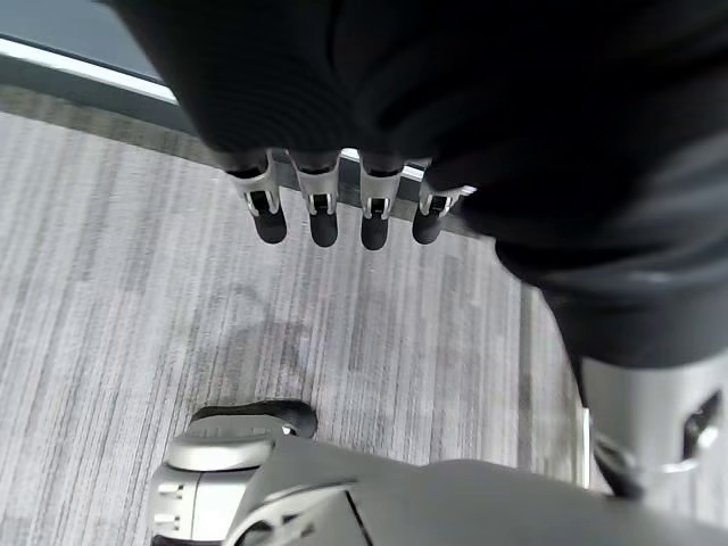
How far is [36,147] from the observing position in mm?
476

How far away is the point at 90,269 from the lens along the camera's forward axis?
481mm

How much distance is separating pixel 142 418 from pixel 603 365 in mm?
561

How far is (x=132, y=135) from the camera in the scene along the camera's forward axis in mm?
520

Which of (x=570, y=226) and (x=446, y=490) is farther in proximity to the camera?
(x=446, y=490)

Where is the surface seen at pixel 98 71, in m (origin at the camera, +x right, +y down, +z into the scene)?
(-0.320, -0.261, 0.415)

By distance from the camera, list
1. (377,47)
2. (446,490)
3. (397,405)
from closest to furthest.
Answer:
(377,47) → (446,490) → (397,405)

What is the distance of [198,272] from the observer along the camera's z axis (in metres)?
0.528

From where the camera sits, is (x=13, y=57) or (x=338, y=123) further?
(x=13, y=57)

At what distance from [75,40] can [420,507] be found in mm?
573

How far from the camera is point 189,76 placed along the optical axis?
0.222 ft

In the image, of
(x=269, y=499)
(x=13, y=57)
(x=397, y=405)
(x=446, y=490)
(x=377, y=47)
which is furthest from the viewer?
(x=397, y=405)

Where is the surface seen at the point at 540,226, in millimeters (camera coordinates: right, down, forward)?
(35, -14, 73)

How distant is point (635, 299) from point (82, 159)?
2.124 ft

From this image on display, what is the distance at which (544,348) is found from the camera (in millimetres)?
739

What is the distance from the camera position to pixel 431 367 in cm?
64.6

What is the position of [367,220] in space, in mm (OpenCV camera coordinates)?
(-2, -39, 190)

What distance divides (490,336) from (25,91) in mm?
824

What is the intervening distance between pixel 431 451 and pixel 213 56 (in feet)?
2.167

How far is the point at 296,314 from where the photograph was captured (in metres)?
0.574

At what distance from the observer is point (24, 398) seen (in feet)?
1.452

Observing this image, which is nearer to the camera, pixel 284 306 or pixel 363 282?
pixel 284 306

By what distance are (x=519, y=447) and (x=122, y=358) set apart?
686mm
